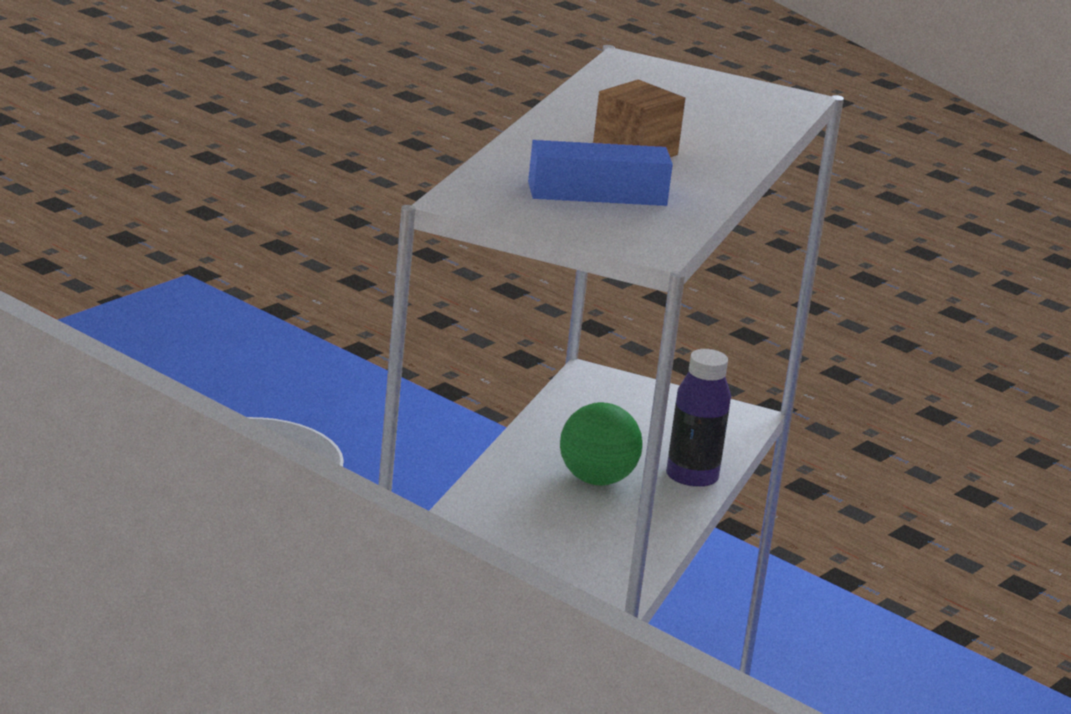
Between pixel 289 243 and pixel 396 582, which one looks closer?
pixel 396 582

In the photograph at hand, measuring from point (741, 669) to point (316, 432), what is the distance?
550mm

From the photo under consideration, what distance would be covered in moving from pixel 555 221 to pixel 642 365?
318.4 cm

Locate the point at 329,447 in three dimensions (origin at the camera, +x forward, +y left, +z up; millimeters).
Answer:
(2593, 211, -93)

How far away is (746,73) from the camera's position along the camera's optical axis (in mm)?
6568

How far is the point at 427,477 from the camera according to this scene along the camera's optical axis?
2.662 meters

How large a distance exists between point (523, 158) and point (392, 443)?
0.232m

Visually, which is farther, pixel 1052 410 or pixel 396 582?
pixel 1052 410

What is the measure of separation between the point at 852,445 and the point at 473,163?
2.963 m

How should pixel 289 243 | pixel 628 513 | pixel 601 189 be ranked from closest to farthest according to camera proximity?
pixel 601 189, pixel 628 513, pixel 289 243

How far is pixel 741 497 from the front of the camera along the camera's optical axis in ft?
14.803

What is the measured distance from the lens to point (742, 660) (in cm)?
230.2

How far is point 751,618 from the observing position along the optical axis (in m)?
2.281

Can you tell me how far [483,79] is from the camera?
6.328 metres

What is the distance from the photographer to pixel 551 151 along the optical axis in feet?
5.928

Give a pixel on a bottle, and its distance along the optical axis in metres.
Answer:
(699, 420), 2.033 metres

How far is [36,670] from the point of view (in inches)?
77.10

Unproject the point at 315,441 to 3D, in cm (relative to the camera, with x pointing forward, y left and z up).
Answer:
(260.8, 22.6, -8.7)
